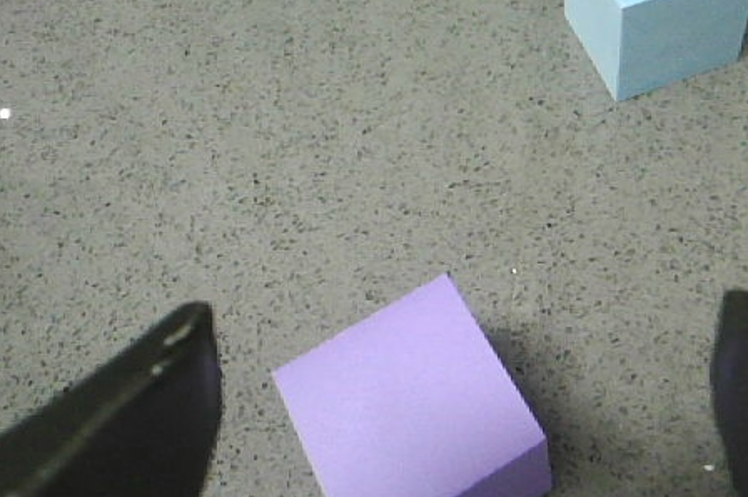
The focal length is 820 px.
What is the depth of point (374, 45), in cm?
40.0
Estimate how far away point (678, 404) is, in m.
0.287
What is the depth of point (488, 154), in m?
0.356
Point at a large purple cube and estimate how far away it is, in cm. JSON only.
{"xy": [421, 436], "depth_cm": 23.3}
